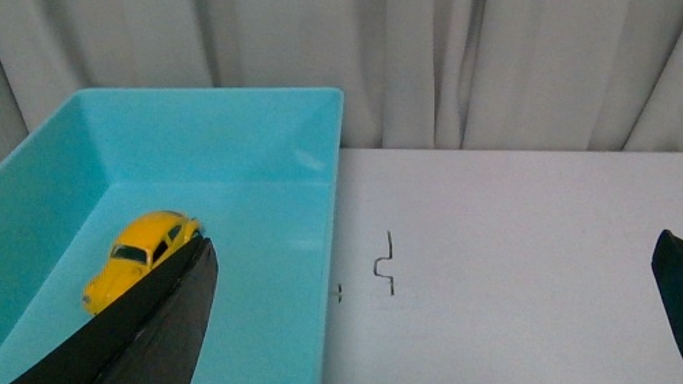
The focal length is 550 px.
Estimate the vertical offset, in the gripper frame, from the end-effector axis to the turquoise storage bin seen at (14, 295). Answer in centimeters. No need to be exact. The TCP, moving up or down in gripper coordinates to center on the turquoise storage bin seen at (14, 295), needs to go 23 centimeters down.
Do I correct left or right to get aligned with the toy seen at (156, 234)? It's left for the toy seen at (156, 234).
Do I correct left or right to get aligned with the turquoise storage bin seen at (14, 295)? It's left for the turquoise storage bin seen at (14, 295).
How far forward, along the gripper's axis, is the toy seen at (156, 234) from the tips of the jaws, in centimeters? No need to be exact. Approximately 24 centimeters.
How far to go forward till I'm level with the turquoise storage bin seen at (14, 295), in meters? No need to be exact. 0.20 meters forward.
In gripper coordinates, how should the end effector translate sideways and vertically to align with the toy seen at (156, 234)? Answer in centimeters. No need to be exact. Aligning the claw with the toy seen at (156, 234) in the end effector's frame takes 17 centimeters left and 21 centimeters down.
